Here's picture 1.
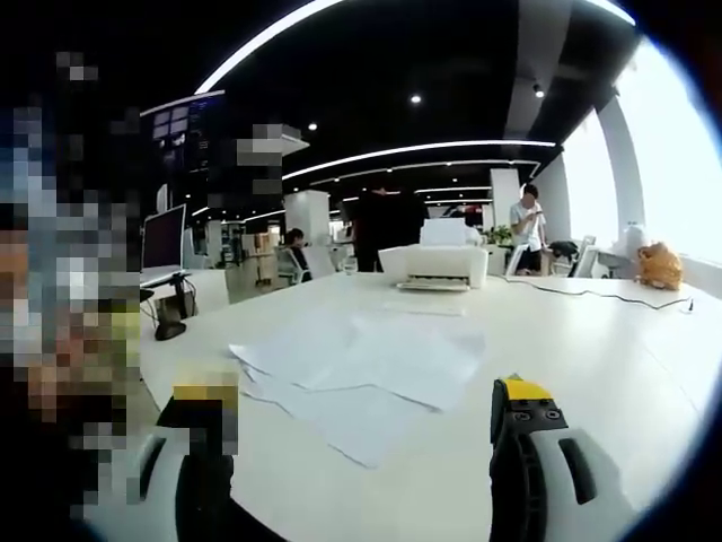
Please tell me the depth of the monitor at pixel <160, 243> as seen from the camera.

69.0 centimeters

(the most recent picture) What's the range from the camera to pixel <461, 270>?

84.5 centimeters

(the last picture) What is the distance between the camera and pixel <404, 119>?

315.5 centimeters

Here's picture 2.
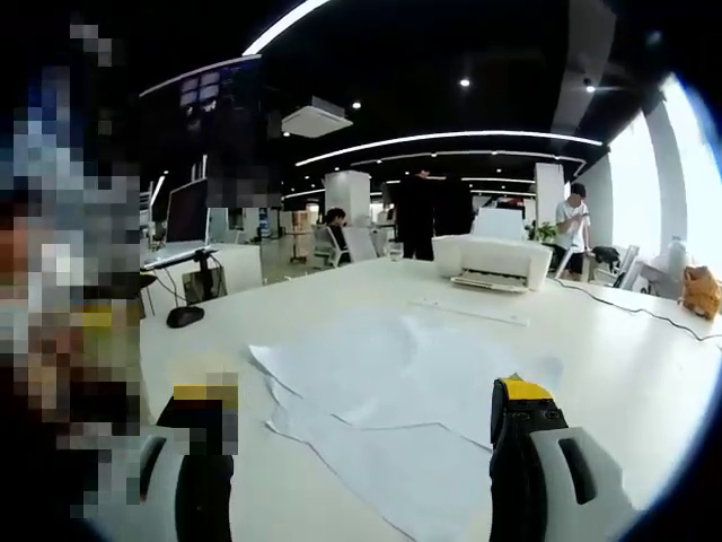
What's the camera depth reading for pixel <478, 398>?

23.4 centimeters

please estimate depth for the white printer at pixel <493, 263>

72.6 centimeters

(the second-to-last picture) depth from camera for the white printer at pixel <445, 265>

86.8 centimeters

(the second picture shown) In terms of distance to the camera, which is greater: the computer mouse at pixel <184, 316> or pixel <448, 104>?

pixel <448, 104>

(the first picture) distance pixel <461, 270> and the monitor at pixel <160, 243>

119.5 centimeters

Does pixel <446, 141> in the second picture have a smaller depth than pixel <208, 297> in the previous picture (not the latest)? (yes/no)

no

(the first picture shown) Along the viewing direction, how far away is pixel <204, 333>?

50.0 centimeters

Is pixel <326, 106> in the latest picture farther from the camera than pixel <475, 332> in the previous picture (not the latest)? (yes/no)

yes

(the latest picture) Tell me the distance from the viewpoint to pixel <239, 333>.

41.0 centimeters

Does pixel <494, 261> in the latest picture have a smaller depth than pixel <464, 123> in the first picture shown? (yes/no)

yes

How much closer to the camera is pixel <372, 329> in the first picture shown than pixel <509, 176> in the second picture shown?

422.0 centimeters

